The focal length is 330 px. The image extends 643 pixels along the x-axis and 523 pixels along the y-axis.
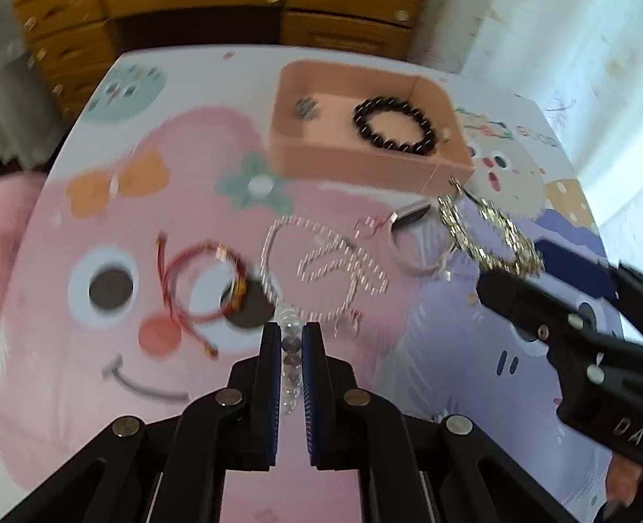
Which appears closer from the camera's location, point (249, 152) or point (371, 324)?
point (371, 324)

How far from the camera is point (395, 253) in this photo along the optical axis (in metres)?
0.25

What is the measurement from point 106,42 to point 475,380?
1.11 meters

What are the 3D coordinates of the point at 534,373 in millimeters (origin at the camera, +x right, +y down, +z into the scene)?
(193, 100, 239)

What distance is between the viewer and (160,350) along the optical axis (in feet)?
0.68

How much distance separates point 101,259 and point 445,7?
78.1 cm

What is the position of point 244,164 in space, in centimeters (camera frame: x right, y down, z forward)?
(-6.8, -8.7, 28.3)

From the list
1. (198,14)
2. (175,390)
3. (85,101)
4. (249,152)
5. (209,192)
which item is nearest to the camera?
(175,390)

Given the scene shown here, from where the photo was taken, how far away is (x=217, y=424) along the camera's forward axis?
6.2 cm

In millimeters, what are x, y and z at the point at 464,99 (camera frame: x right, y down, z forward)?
(200, -214, 381)

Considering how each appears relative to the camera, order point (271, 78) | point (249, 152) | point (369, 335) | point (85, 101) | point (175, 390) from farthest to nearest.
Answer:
point (85, 101)
point (271, 78)
point (249, 152)
point (369, 335)
point (175, 390)

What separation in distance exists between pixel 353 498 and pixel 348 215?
220 millimetres

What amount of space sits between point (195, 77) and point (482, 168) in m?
0.35

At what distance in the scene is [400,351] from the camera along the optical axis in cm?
23.3

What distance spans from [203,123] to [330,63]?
145mm

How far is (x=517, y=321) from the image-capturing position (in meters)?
0.12

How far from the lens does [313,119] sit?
0.31 m

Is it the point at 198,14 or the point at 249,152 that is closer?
the point at 249,152

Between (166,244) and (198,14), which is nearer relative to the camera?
(166,244)

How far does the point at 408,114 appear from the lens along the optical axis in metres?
0.34

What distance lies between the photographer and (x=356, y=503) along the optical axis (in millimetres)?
184

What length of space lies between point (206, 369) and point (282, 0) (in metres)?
0.82

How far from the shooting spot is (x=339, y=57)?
379mm
